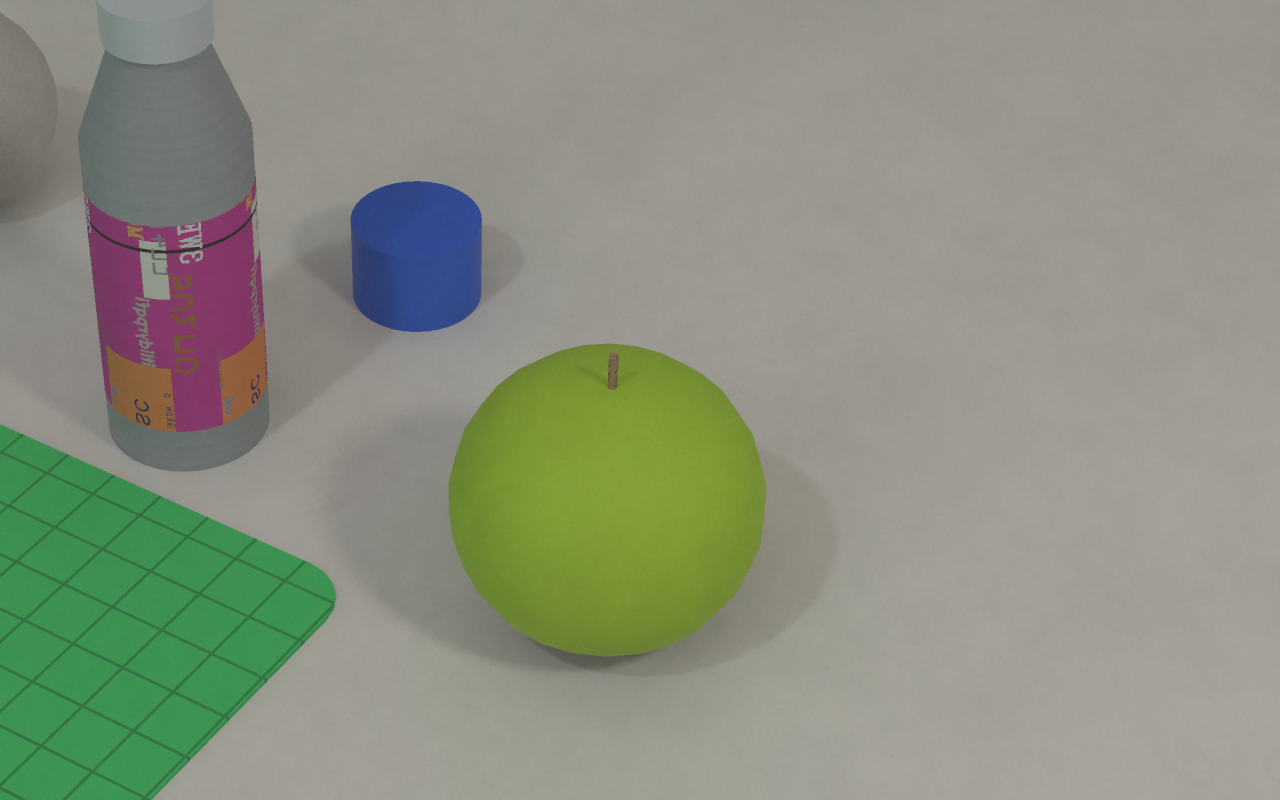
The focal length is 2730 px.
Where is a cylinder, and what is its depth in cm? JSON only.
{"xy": [416, 256], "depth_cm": 81.8}
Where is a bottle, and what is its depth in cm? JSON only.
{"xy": [174, 240], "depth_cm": 72.9}
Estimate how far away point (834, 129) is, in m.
0.929
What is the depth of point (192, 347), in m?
0.753
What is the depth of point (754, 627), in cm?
74.2
